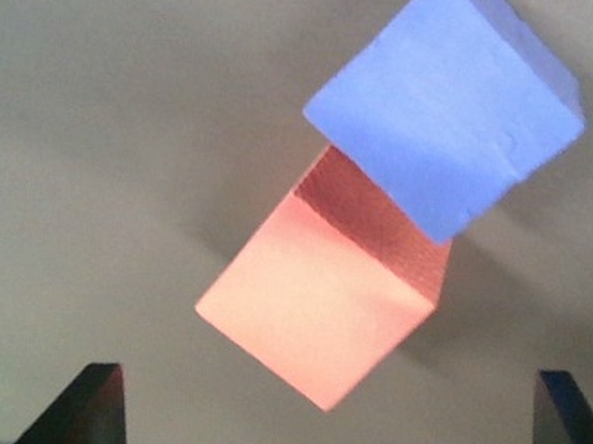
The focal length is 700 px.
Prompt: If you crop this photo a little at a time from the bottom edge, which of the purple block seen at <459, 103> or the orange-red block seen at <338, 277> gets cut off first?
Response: The orange-red block

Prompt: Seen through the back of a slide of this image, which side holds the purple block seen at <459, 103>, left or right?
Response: Left

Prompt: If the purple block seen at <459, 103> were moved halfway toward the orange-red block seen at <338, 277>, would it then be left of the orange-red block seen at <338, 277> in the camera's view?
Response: No

